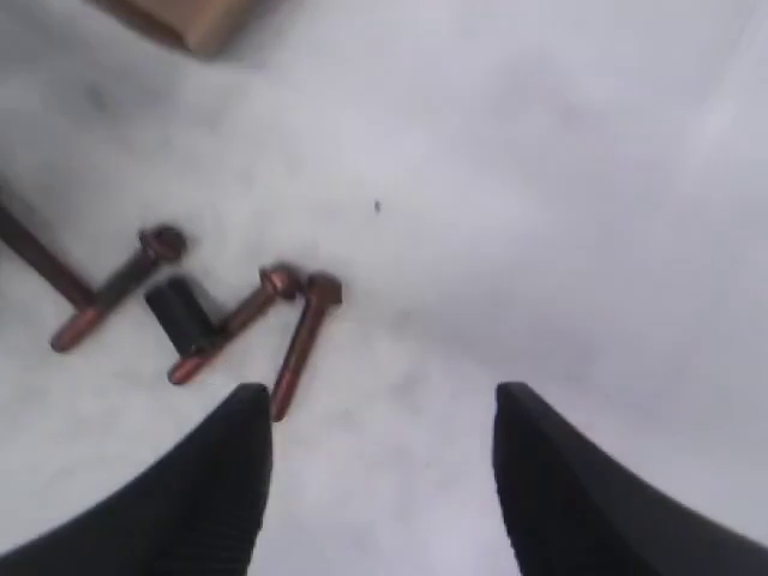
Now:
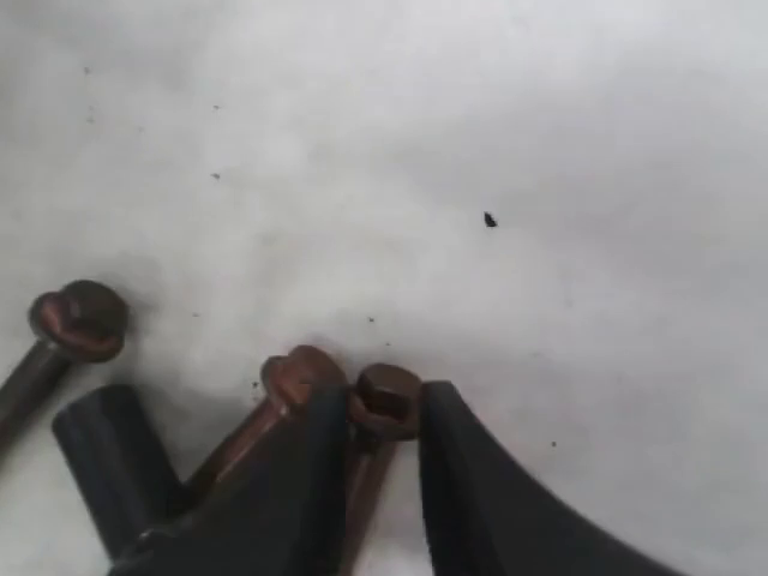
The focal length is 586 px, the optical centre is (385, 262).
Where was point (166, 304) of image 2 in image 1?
[204, 235]
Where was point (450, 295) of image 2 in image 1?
[352, 239]
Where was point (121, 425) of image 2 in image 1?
[183, 294]
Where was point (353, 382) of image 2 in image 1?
[304, 281]
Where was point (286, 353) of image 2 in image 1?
[269, 263]
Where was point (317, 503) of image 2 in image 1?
on the gripper
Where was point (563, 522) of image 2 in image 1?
on the gripper
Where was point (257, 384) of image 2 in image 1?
[250, 280]
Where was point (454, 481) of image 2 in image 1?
on the gripper
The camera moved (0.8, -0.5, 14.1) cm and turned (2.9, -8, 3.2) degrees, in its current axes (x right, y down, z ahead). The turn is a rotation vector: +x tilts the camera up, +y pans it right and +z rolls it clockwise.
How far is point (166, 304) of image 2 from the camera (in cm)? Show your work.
Match in image 1: (204, 235)
Lens distortion: small
Corrected for the turn = (204, 235) rotated by (-2.9, 8, -3.2) degrees = (290, 273)
Disparity in x = 290 - 166 = 124 px
Pixels from centre = 290 - 385 = -95 px
Depth = (focal length × move right - pixels from centre × move ahead) / disparity = (586 × 0.8 - (-95) × 14.1) / 124 = (468.8 - (-1339.5)) / 124 = 1808.3 / 124 = 14.6 cm
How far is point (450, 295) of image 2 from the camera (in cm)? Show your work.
Match in image 1: (352, 239)
Lens distortion: small
Corrected for the turn = (352, 239) rotated by (-2.9, 8, -3.2) degrees = (434, 268)
Disparity in y = 268 - 295 = -27 px
Pixels from centre = 268 - 262 = 6 px
Depth = (focal length × move down - pixels from centre × move ahead) / disparity = (586 × (-0.5) - 6 × 14.1) / (-27) = (-293 - 84.6) / (-27) = -377.6 / (-27) = 14.0 cm
